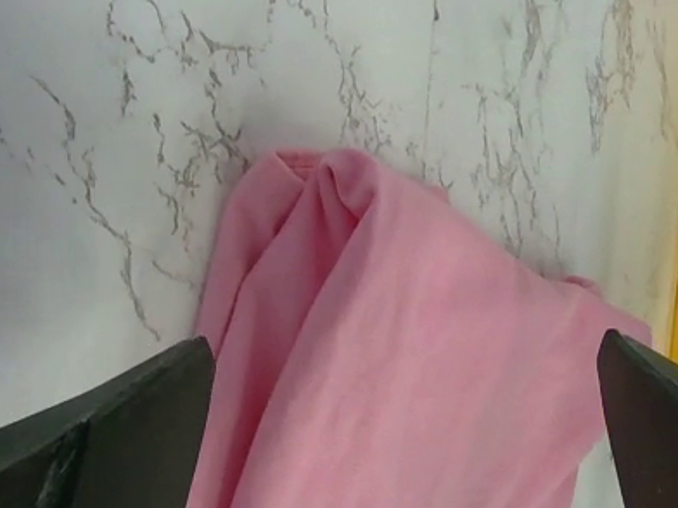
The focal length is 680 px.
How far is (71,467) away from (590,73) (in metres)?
0.32

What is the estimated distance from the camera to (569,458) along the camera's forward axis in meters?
0.31

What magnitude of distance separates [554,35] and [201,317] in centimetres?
21.6

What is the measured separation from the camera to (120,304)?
0.17m

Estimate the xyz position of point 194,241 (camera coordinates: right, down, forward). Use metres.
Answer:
(-0.038, -0.003, 0.188)

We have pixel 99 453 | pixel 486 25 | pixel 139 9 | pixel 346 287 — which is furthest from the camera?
pixel 486 25

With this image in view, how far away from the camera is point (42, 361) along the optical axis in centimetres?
16.4

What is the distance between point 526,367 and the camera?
10.71 inches

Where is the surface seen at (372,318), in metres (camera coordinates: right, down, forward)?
(0.010, 0.019, 0.196)

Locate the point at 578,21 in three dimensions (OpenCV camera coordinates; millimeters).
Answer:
(117, -114, 322)

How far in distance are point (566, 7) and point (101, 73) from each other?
232mm

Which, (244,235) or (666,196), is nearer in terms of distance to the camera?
(244,235)

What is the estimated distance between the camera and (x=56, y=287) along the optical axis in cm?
16.3

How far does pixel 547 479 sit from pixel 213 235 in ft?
0.67

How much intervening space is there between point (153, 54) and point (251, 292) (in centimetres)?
6.6

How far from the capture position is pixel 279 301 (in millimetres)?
193

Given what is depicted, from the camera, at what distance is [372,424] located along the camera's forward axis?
0.683 ft

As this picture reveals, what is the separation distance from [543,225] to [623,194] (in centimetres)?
9.9

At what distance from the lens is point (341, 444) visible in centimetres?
19.8

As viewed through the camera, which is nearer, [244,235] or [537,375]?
[244,235]

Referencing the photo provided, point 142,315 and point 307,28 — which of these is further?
point 307,28

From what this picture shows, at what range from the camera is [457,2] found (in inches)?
9.92

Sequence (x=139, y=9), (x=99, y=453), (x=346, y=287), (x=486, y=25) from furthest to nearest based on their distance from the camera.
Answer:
(x=486, y=25) > (x=346, y=287) > (x=139, y=9) > (x=99, y=453)
